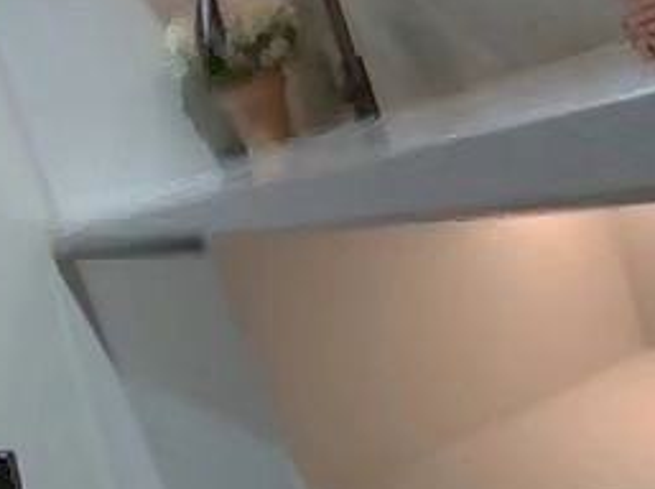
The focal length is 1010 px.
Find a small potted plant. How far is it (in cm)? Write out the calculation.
Position in the image: (245, 77)
Endpoints: (231, 1), (231, 126)
Span in pixels = 126 - 1 = 125 px
Actual span ≈ 20.4 cm
Depth = focal length * actual span / span in pixels = 1010 * 20.4 / 125 = 164.8 cm
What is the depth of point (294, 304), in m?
1.046
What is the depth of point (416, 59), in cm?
147.1
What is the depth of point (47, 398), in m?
1.737
